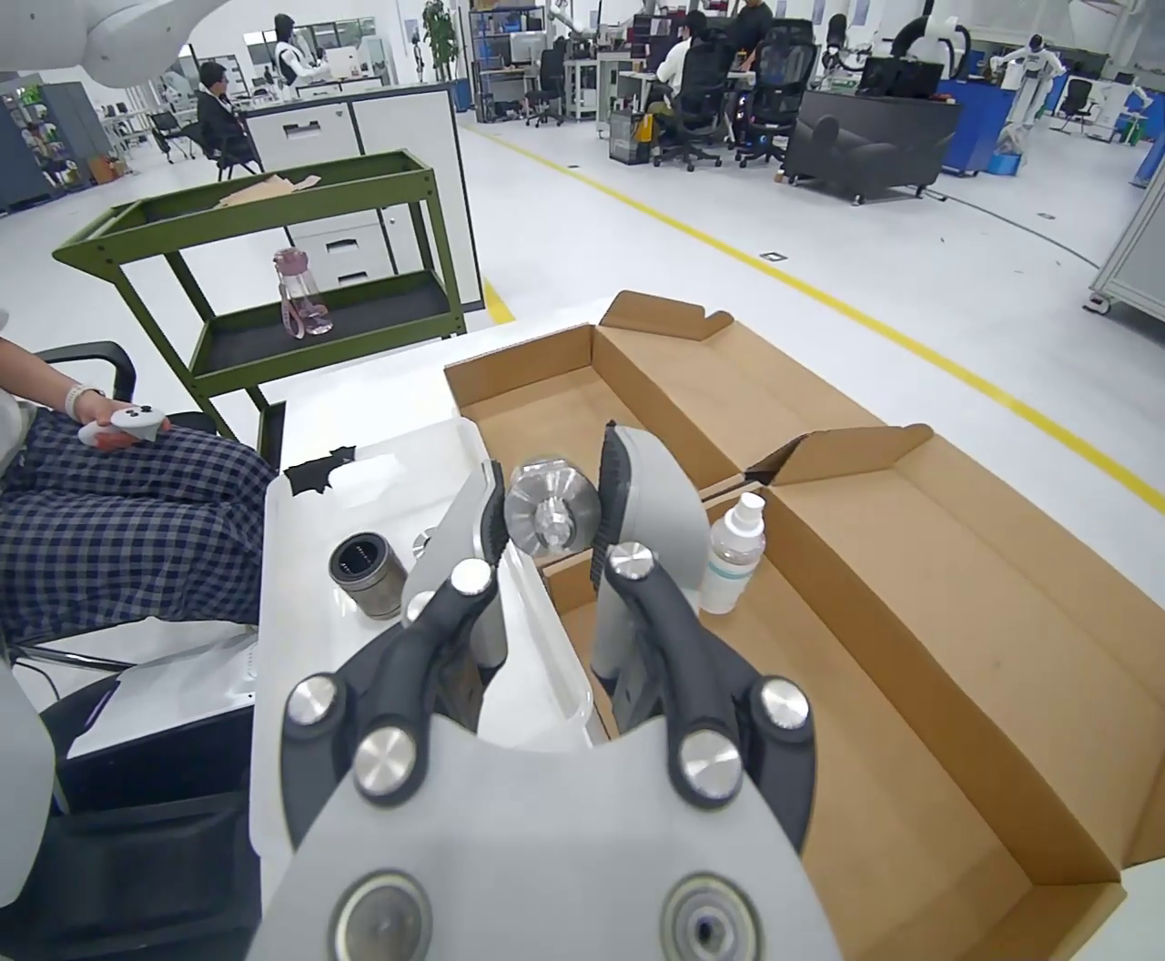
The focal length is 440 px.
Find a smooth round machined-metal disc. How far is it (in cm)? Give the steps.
Location: (552, 521)
Endpoints: (506, 509), (600, 509)
Apparent span = 600 − 506 = 94 px
True span ≈ 2.4 cm
Distance from the camera = focal length × true span ÷ apparent span = 440 × 2.4 ÷ 94 = 11.2 cm
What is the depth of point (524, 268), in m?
2.374
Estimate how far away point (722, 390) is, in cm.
53.1
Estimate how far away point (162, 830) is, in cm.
51.6
